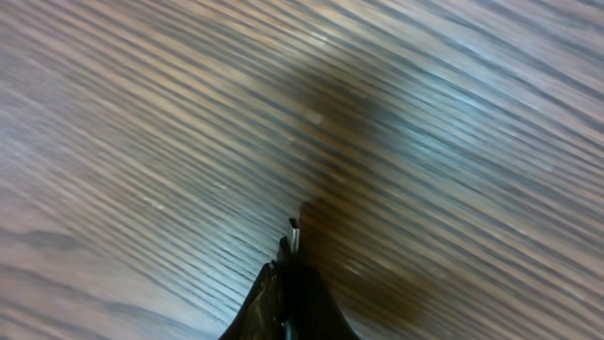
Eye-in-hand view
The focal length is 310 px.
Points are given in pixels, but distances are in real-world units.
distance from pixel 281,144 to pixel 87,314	10.4 cm.
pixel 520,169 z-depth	8.5 cm.
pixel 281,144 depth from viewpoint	9.6 cm.
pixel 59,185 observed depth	11.4 cm.
